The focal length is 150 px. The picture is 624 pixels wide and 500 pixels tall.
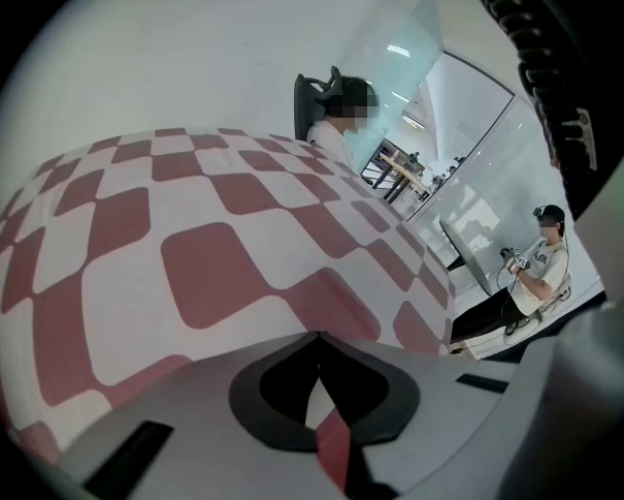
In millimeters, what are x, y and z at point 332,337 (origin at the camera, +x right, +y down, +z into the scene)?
(13, 58, 94)

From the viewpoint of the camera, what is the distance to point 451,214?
131.6cm

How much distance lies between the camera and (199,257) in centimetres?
10.6

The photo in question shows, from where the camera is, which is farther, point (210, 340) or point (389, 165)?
point (389, 165)

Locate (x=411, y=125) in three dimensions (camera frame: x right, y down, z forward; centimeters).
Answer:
(230.5, -297.8, 274.5)

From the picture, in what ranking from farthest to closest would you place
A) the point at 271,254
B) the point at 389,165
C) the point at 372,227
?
the point at 389,165 → the point at 372,227 → the point at 271,254

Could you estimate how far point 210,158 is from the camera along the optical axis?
194 millimetres

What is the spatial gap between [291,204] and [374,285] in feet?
0.472

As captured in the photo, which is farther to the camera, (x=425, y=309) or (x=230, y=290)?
(x=425, y=309)

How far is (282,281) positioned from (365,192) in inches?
13.10

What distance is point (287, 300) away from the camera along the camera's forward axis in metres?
0.116

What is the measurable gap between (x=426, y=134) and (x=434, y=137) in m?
0.204

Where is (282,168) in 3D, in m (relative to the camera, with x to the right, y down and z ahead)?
(-0.053, -0.142, 0.255)

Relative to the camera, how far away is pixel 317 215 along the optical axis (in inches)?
8.12

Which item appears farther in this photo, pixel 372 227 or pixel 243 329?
pixel 372 227

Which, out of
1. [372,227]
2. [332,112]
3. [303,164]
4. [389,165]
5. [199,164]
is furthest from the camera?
[389,165]

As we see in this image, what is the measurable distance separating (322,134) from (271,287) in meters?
0.629

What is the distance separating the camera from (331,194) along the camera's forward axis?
26.9 centimetres

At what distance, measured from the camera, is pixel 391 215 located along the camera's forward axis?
347 millimetres

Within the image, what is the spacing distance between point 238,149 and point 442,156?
4390 mm

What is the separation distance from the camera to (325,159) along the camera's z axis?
0.405m

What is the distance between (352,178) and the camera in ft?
1.302

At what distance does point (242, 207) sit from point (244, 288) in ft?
0.308
